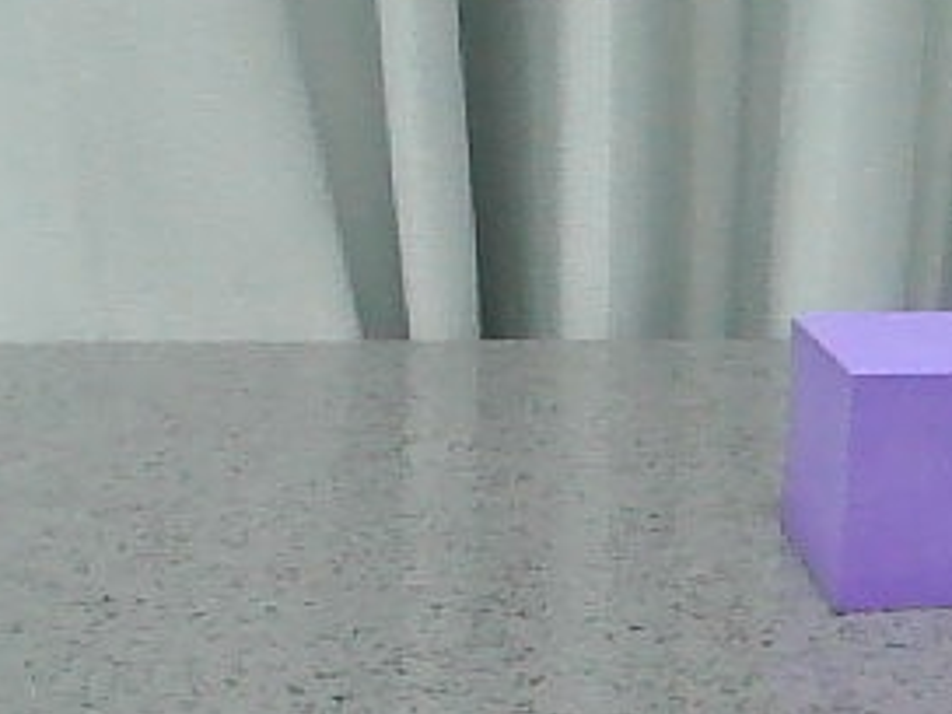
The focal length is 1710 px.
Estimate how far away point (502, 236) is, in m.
0.664
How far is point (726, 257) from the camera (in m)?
0.687
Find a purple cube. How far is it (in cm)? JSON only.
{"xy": [943, 425], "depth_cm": 39.8}
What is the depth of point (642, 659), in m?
0.385
